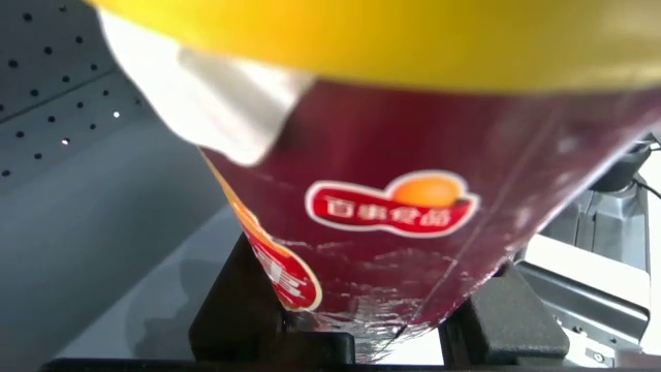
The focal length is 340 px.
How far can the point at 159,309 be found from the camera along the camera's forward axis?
220 millimetres

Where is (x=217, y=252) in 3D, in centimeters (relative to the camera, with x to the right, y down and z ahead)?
(-8.6, 4.7, 25.3)

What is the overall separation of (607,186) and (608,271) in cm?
13.2

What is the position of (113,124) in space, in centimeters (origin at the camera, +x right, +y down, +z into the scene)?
(-15.3, -4.6, 23.4)

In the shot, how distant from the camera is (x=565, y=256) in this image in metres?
0.427

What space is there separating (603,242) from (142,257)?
541 mm

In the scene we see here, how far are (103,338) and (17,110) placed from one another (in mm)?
142

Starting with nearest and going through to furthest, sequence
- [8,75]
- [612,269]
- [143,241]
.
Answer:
[8,75] → [143,241] → [612,269]

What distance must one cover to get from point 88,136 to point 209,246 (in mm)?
109

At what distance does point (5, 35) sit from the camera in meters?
0.167

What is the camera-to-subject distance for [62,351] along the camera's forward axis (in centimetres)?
20.0

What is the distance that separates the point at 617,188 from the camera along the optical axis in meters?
0.475

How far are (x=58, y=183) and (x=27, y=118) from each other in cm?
4.3

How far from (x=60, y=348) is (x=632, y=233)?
0.632 metres

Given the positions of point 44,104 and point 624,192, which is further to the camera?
point 624,192

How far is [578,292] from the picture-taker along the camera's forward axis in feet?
1.305

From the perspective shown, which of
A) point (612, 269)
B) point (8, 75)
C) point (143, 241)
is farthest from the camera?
point (612, 269)

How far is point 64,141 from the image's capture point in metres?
0.212

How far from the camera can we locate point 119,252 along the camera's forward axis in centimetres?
22.8

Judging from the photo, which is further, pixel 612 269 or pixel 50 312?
pixel 612 269

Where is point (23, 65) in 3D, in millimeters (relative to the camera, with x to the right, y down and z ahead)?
(-164, -66, 177)

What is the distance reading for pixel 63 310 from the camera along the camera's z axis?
205 mm

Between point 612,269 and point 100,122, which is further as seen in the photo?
point 612,269
